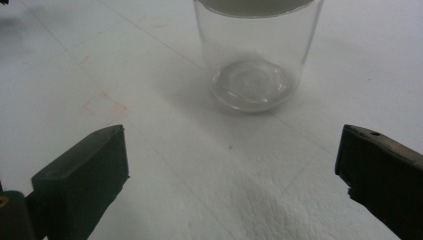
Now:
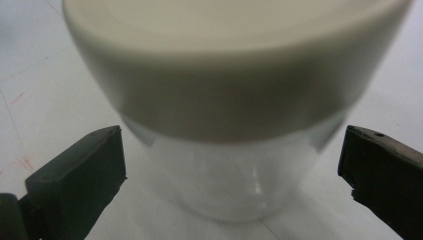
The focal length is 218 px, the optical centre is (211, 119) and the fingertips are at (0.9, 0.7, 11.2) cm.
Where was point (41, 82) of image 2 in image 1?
[100, 48]
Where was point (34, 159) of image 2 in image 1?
[110, 93]
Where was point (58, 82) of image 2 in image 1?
[113, 47]
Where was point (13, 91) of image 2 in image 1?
[80, 55]
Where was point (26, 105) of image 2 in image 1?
[93, 63]
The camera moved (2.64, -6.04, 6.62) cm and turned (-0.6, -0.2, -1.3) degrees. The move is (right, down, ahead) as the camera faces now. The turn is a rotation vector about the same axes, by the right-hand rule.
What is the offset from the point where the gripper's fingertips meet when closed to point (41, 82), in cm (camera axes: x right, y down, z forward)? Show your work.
In image 1: (100, 48)
Lens distortion: small
Corrected for the turn = (100, 48) rotated by (0.6, 0.2, 1.3) degrees = (102, 43)
Parallax in x = 102 - 41 = 61 px
Pixels from centre = 102 - 211 = -109 px
Depth = (focal length × move right - pixels from centre × move ahead) / parallax = (218 × 2.64 - (-109) × 6.62) / 61 = (575.52 - (-721.58)) / 61 = 1297.1 / 61 = 21.3 cm
Right of the camera ≈ -16.8 cm
Down from the camera ≈ -3.7 cm
From the fingertips = (right, down, depth) - fingertips = (-16.8, -3.7, 21.3) - (0.9, 0.7, 11.2) = (-17.7, -4.4, 10.1) cm
Is that point where the fingertips would close? no
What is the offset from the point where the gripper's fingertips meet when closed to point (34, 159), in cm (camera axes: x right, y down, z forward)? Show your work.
In image 1: (110, 93)
Lens distortion: small
Corrected for the turn = (110, 93) rotated by (0.6, 0.2, 1.3) degrees = (111, 88)
Parallax in x = 111 - 34 = 77 px
Pixels from centre = 111 - 211 = -100 px
Depth = (focal length × move right - pixels from centre × move ahead) / parallax = (218 × 2.64 - (-100) × 6.62) / 77 = (575.52 - (-662)) / 77 = 1237.52 / 77 = 16.1 cm
Right of the camera = (x - centre x) × depth / focal length = (34 - 211) × 16.1 / 218 = -13.1 cm
Down from the camera = (y - centre y) × depth / focal length = (159 - 119) × 16.1 / 218 = 3.0 cm
From the fingertips = (right, down, depth) - fingertips = (-13.1, 3.0, 16.1) - (0.9, 0.7, 11.2) = (-14.0, 2.3, 4.9) cm
Is that point where the fingertips would close? no
